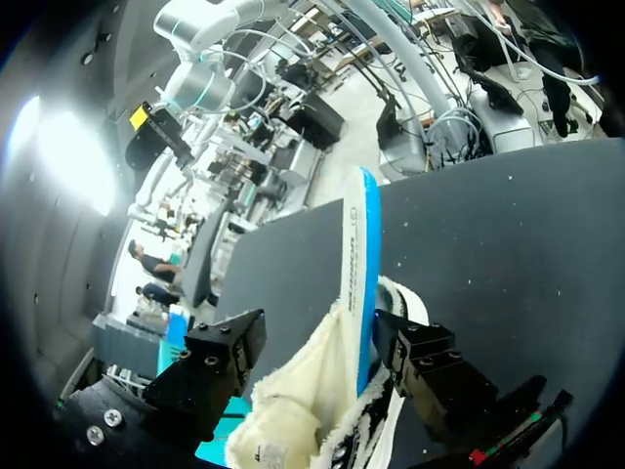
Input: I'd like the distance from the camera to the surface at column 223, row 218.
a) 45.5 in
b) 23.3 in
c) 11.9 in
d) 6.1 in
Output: a
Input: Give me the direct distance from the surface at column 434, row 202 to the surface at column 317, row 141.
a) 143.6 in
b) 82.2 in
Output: b
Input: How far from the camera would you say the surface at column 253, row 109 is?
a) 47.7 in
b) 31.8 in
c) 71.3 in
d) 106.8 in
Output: c
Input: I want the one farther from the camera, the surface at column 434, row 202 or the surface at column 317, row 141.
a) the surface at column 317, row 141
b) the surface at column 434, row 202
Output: a
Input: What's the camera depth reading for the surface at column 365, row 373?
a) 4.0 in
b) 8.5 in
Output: a
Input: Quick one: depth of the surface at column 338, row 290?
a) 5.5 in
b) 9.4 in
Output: b
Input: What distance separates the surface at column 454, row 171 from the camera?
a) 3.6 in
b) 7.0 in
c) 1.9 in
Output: b
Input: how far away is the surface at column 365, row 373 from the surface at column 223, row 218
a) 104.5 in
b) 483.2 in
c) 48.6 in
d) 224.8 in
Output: c
